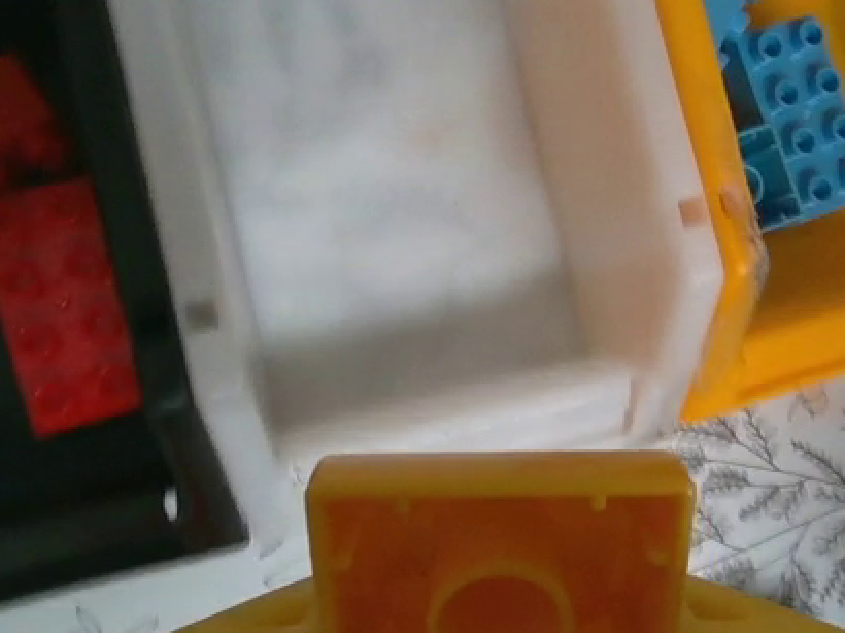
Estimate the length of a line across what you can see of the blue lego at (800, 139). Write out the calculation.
Actual size ~ 6.2 cm
Edge pixels: (769, 26), (821, 215)
Apparent size = sqrt((821 - 769)**2 + (215 - 26)**2) = 196 px
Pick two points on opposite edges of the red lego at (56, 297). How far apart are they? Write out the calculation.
Actual size ~ 6.3 cm
Edge pixels: (29, 189), (88, 421)
Apparent size = sqrt((88 - 29)**2 + (421 - 189)**2) = 239 px
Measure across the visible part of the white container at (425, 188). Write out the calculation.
Actual size ~ 11.8 cm
Edge pixels: (151, 187), (670, 72)
Apparent size = sqrt((670 - 151)**2 + (187 - 72)**2) = 532 px
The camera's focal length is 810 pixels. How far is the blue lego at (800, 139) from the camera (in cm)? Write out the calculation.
Distance = focal length * actual size / apparent size = 810 * 6.2 / 196 = 25.6 cm
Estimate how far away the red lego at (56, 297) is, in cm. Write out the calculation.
Distance = focal length * actual size / apparent size = 810 * 6.3 / 239 = 21.4 cm
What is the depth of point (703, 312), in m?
0.19
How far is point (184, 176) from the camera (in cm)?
16.5
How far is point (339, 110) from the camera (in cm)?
24.9
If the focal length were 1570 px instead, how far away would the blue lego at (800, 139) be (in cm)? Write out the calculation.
Distance = focal length * actual size / apparent size = 1570 * 6.2 / 196 = 49.7 cm
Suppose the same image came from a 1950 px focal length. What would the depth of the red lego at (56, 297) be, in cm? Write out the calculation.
Distance = focal length * actual size / apparent size = 1950 * 6.3 / 239 = 51.4 cm
